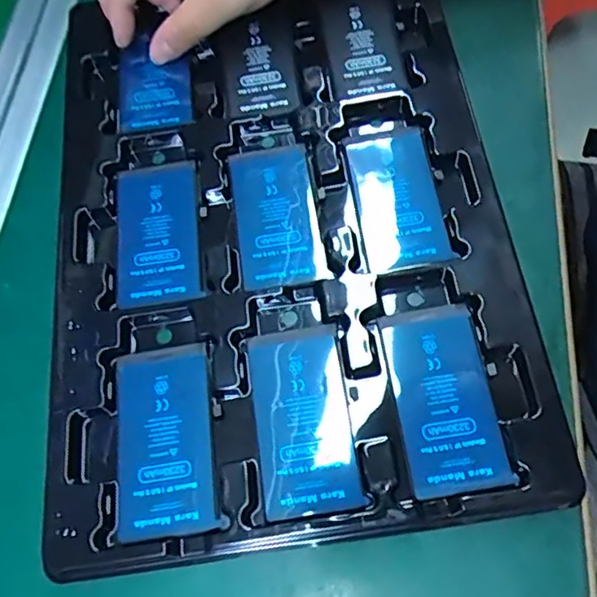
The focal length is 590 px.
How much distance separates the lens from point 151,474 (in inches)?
10.30

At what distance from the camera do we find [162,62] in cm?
36.0

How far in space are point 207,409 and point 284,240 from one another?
9.4 centimetres

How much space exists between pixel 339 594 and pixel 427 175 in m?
0.207

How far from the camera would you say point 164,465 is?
0.263 meters

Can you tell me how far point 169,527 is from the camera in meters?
0.252

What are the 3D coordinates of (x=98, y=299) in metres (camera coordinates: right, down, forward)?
(-0.098, 0.000, 0.292)

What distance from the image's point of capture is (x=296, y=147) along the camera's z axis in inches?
12.81

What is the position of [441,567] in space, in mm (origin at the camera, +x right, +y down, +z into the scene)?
(60, 112, 240)

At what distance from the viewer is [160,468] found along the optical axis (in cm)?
26.2

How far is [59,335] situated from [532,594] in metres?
0.241

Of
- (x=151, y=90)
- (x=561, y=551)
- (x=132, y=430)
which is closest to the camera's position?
(x=561, y=551)

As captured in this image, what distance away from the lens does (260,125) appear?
0.334 meters

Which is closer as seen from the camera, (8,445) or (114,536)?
(114,536)

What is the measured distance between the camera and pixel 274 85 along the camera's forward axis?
1.130ft

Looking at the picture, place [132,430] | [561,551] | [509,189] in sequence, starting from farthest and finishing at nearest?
[509,189]
[132,430]
[561,551]

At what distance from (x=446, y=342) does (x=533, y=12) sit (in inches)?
8.92

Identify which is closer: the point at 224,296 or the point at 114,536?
the point at 114,536

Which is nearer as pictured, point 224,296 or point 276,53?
point 224,296

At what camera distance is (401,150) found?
32.1 centimetres

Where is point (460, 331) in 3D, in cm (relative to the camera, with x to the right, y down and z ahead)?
(7.7, 1.5, 27.4)

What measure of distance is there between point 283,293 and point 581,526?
0.551 feet

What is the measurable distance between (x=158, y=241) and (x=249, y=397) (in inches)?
3.87
